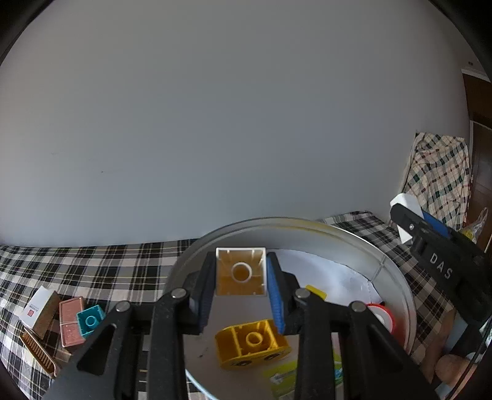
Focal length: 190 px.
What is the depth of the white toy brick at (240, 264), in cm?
11.9
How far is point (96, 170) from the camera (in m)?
0.239
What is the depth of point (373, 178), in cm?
43.5
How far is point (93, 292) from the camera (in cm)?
18.9
